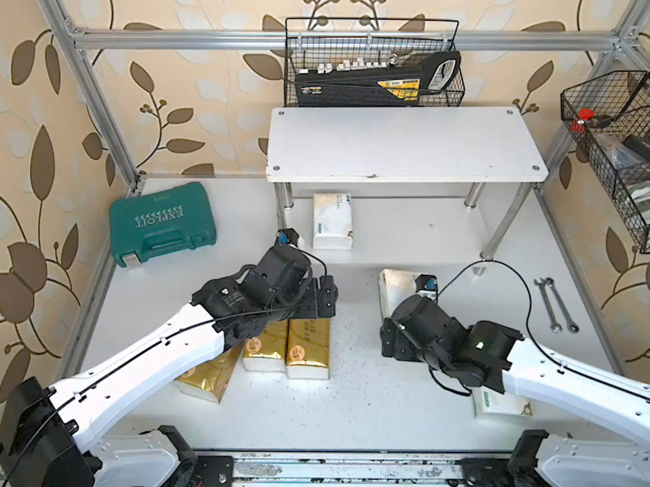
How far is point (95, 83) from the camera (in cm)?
103.3
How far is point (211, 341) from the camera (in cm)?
50.3
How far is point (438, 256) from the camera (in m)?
0.985
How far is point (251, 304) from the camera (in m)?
0.544
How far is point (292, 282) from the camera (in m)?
0.591
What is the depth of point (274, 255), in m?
0.581
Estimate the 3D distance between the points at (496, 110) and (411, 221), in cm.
31.7
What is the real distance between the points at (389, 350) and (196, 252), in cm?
54.9
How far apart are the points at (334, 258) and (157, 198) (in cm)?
49.3
